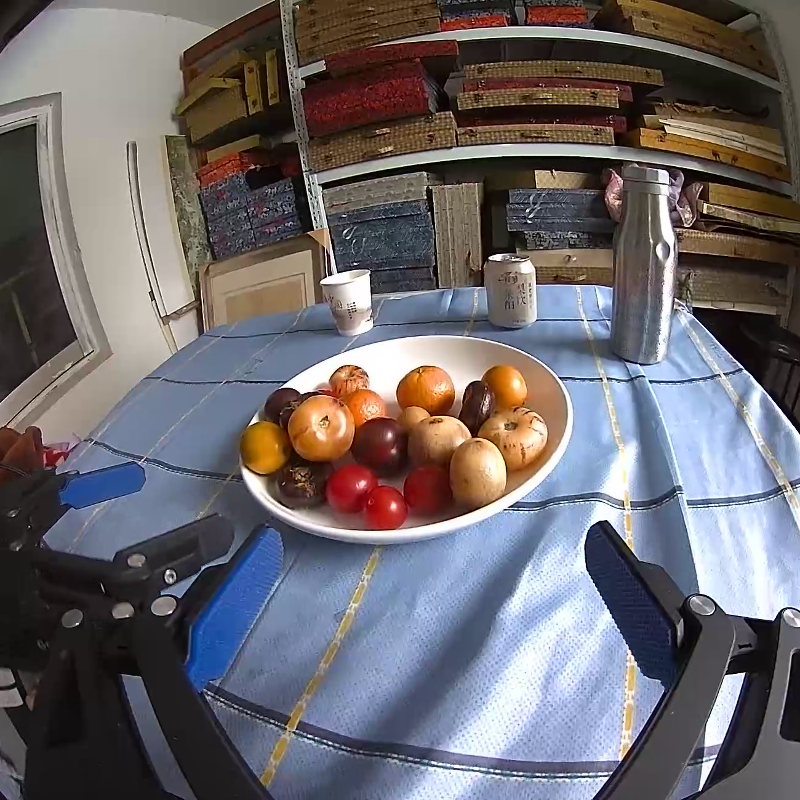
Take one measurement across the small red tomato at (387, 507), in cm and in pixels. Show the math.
Real size ≈ 2.4 cm
Edge pixels: (364, 507), (407, 507)
Size in the image = 407 − 364 = 43 px
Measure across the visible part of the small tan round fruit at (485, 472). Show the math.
Real size ≈ 3.1 cm
Edge pixels: (450, 475), (506, 471)
Size in the image = √((506 − 450)² + (475 − 471)²) = 56 px
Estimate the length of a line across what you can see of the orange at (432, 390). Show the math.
Real size ≈ 4.5 cm
Edge pixels: (399, 383), (454, 395)
Size in the image = √((454 − 399)² + (395 − 383)²) = 56 px
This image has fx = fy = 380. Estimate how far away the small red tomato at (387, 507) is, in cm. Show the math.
Distance = focal length × real size / size in the image = 380 × 2.4 / 43 = 21.2 cm
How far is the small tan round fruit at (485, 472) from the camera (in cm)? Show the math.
Distance = focal length × real size / size in the image = 380 × 3.1 / 56 = 21.0 cm
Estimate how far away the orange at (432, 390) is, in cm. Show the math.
Distance = focal length × real size / size in the image = 380 × 4.5 / 56 = 30.5 cm
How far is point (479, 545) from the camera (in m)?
0.22
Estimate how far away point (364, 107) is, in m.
0.91
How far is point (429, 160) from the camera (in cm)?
106.9
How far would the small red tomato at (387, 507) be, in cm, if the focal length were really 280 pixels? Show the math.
Distance = focal length × real size / size in the image = 280 × 2.4 / 43 = 15.6 cm
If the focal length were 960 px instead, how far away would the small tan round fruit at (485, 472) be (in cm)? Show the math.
Distance = focal length × real size / size in the image = 960 × 3.1 / 56 = 53.1 cm
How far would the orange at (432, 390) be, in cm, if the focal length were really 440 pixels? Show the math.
Distance = focal length × real size / size in the image = 440 × 4.5 / 56 = 35.4 cm
